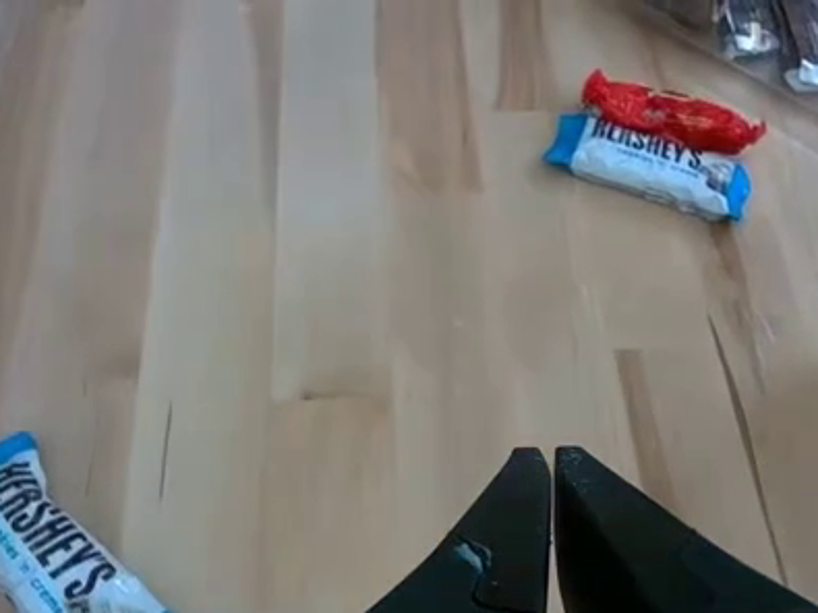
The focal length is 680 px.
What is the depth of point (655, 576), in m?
0.068
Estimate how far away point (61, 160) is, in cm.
27.6
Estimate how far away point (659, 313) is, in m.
0.279
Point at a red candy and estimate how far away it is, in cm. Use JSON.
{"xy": [672, 114], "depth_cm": 30.5}
